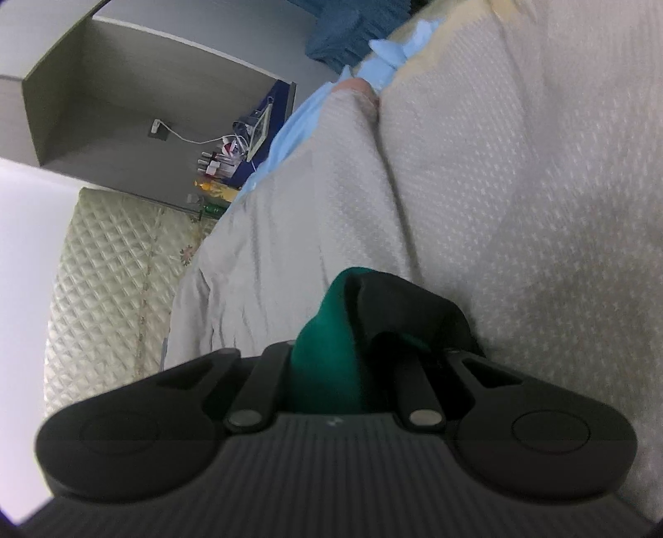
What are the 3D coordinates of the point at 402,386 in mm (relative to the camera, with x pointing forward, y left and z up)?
(66, -15, -30)

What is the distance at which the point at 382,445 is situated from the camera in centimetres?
4.7

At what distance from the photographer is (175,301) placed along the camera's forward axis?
647mm

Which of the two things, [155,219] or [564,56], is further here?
[155,219]

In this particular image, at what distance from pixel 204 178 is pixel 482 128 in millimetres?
1180

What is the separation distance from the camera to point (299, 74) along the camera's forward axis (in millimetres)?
993

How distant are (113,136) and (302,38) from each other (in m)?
0.900

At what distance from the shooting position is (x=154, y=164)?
39.68 inches

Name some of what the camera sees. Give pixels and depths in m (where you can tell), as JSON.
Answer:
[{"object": "green garment", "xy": [327, 356]}, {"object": "quilted headboard", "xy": [104, 282], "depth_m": 0.771}]

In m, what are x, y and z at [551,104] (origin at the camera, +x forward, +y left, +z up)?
(0.098, -0.095, 0.069)

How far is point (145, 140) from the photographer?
1001 mm

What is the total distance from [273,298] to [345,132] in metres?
0.238

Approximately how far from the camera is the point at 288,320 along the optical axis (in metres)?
0.351

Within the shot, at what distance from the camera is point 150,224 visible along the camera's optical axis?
91.7 centimetres

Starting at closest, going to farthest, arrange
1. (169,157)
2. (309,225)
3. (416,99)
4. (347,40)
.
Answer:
(416,99)
(309,225)
(347,40)
(169,157)

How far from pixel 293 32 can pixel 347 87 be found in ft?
3.888

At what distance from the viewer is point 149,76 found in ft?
2.702

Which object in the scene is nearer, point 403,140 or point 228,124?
point 403,140
